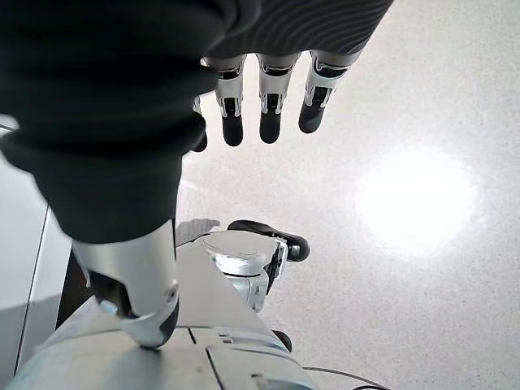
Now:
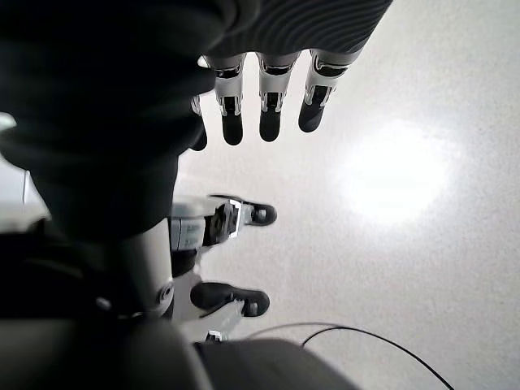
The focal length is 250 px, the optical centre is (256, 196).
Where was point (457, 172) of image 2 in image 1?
[515, 228]
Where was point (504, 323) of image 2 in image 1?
out of view
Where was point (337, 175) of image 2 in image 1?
[379, 214]
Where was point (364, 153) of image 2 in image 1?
[411, 194]
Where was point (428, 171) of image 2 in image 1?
[483, 222]
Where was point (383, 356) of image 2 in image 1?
out of view
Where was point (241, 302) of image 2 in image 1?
hidden
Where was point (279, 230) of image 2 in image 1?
[308, 265]
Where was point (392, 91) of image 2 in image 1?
[449, 130]
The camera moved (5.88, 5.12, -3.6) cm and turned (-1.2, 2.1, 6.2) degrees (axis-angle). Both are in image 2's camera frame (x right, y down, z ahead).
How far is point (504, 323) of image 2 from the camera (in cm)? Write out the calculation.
In image 1: out of view, so can't triangulate
Estimated depth ≈ 50.7 cm
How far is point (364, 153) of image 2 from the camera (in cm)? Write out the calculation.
In image 1: (411, 194)
Lens distortion: small
With the camera's turn undone = (411, 194) rotated by (1.2, -2.1, -6.2) degrees = (397, 173)
Parallax in x = 397 − 364 = 33 px
Pixels from centre = 397 − 256 = 141 px
Depth = (focal length × move right − pixels from centre × move ahead) ÷ parallax = (250 × 5.88 − 141 × (-3.6)) ÷ 33 = (1470 − (-507.6)) ÷ 33 = 1977.6 ÷ 33 = 59.9 cm
